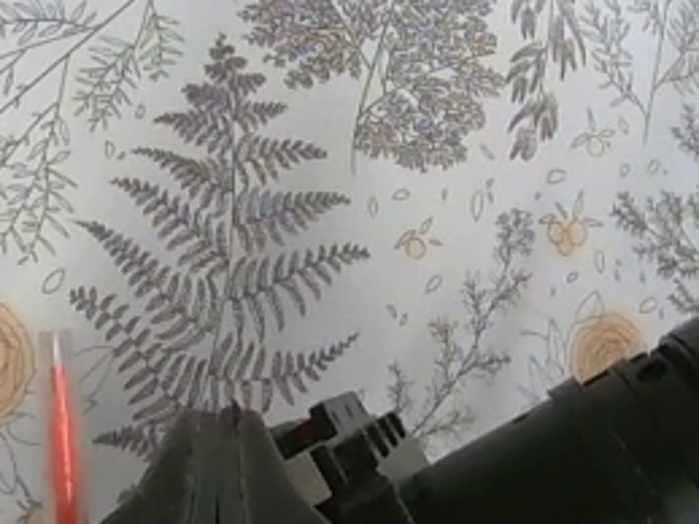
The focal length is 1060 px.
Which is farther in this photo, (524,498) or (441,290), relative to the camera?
(441,290)

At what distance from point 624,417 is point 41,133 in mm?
201

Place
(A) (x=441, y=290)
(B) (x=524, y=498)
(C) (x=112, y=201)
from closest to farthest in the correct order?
1. (B) (x=524, y=498)
2. (C) (x=112, y=201)
3. (A) (x=441, y=290)

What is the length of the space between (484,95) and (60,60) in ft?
0.525

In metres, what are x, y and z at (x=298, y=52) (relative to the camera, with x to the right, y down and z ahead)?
(-0.018, -0.072, 0.371)

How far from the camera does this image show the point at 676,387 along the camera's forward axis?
20.1 centimetres

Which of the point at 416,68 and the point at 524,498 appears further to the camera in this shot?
the point at 416,68

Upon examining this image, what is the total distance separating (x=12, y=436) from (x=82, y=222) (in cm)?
6.9

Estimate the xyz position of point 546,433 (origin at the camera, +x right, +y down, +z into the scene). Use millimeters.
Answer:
(37, 33, 207)

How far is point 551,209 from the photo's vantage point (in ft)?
1.352

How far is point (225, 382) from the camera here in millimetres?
338

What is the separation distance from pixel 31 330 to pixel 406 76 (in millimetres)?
165

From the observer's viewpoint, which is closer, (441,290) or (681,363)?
(681,363)

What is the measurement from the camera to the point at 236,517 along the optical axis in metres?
0.101

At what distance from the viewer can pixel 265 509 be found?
103mm

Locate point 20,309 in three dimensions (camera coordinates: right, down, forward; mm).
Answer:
(-99, 14, 310)

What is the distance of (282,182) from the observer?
0.359 metres

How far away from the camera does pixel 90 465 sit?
0.312 meters

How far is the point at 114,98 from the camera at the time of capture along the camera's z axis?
33.5cm

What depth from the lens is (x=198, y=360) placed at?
13.15 inches

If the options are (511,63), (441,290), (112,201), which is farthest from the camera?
(511,63)

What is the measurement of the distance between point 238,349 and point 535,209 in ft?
0.436

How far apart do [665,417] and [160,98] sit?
20.4 cm
